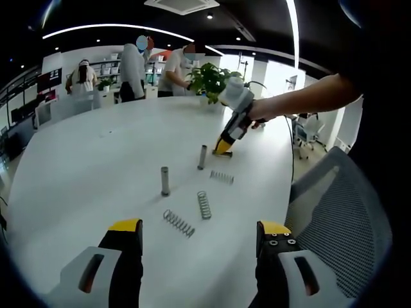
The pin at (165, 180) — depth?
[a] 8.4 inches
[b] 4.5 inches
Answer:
[a] 8.4 inches
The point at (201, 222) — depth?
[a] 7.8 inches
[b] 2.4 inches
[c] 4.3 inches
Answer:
[a] 7.8 inches
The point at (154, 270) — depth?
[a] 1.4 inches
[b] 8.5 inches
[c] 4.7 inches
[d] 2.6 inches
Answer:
[c] 4.7 inches
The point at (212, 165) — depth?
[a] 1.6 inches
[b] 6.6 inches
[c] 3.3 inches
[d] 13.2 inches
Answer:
[d] 13.2 inches
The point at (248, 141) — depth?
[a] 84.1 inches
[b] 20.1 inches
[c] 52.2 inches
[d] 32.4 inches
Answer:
[b] 20.1 inches
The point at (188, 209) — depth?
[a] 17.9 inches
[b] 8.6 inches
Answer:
[b] 8.6 inches
